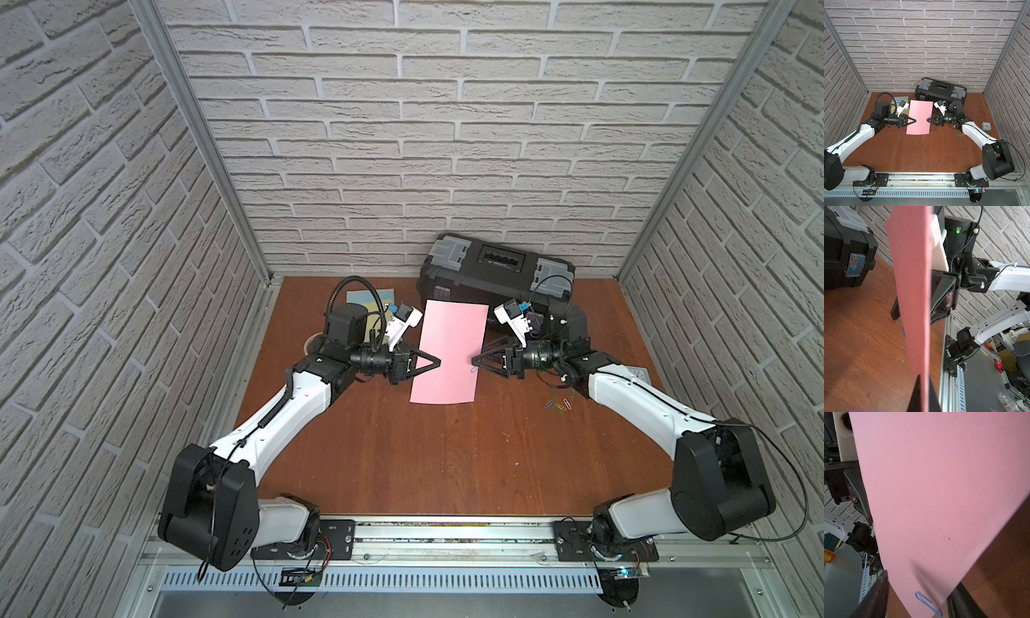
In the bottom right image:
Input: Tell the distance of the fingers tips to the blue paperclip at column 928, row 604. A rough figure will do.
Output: Around 3 centimeters, I'd say.
